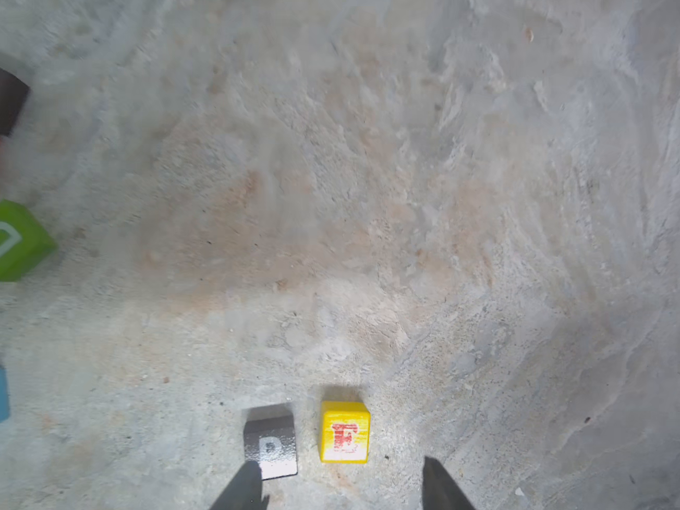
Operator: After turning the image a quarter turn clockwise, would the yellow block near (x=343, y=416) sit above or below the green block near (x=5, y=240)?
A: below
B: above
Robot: A
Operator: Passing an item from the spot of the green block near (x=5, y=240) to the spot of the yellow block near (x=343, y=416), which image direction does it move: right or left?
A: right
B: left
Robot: A
